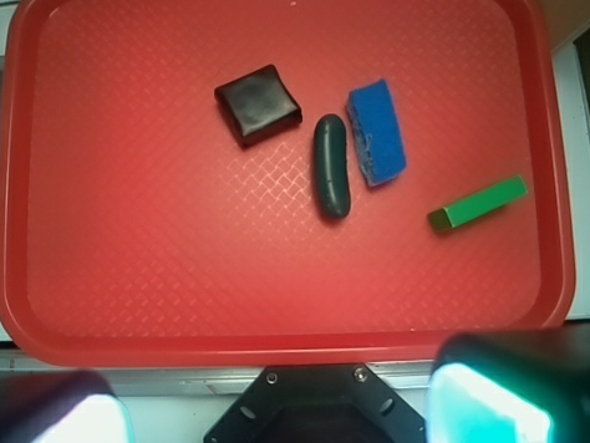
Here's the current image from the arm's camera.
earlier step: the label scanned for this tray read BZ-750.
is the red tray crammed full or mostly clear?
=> the tray is mostly clear, with just a few small things on it.
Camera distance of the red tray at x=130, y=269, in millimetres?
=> ~287 millimetres
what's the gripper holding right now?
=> the gripper isn't holding anything.
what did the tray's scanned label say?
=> the scanned label said BZ-750.
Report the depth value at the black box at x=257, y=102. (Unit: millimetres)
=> ~295 millimetres
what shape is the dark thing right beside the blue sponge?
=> it's long and slightly curved with rounded ends.
